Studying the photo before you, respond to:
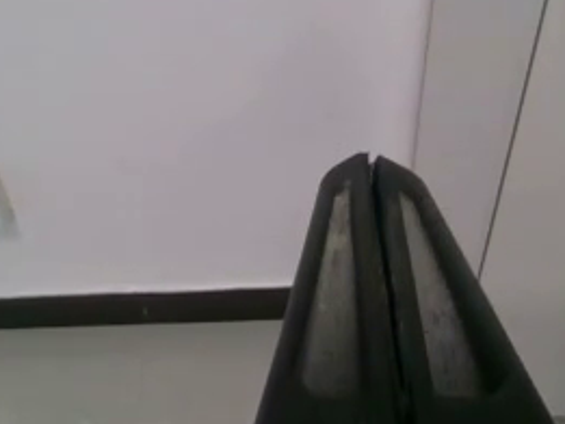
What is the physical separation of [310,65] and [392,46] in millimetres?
88

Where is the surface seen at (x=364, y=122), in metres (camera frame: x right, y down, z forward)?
(0.092, -0.100, 0.787)

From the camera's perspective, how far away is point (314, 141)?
80.4 cm

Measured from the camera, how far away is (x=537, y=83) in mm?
452

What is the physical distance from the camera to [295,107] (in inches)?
30.39

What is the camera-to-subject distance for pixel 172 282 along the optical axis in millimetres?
959

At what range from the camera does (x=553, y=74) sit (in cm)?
44.8

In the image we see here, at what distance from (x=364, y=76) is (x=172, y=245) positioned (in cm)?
33.8

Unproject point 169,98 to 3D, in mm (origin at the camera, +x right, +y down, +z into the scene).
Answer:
(-121, -121, 763)

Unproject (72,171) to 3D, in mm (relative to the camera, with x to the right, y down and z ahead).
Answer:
(-242, -45, 825)

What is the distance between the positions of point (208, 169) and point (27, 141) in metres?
0.20

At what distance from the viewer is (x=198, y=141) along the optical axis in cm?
80.1

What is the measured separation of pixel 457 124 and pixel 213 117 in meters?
0.28

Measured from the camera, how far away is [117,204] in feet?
2.82

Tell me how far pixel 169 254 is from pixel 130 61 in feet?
0.93

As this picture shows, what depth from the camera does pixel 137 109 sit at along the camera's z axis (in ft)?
2.53

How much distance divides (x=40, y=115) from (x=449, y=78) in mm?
436

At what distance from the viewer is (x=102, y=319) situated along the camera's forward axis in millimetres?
988
